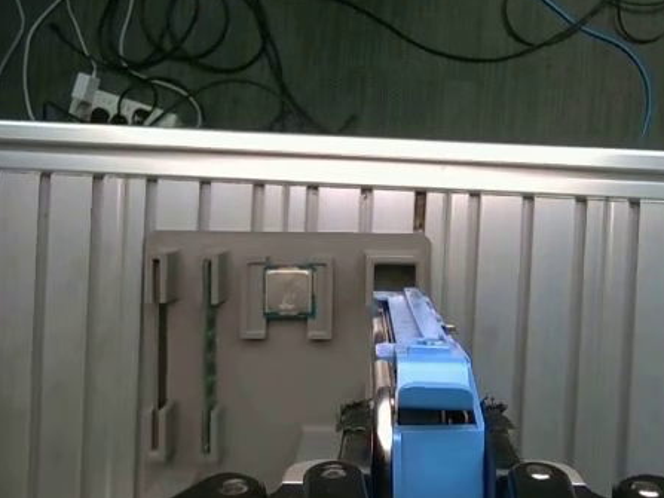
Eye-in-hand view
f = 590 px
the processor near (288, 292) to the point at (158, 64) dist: 40.5 inches.
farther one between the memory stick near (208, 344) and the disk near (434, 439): The memory stick.
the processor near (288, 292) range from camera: 16.5 inches.
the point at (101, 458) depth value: 18.0 inches.
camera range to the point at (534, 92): 48.0 inches.
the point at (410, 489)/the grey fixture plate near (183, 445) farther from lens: The grey fixture plate near (183, 445).
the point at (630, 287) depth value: 16.7 inches.
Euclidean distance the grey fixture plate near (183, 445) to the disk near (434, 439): 13.7 inches.
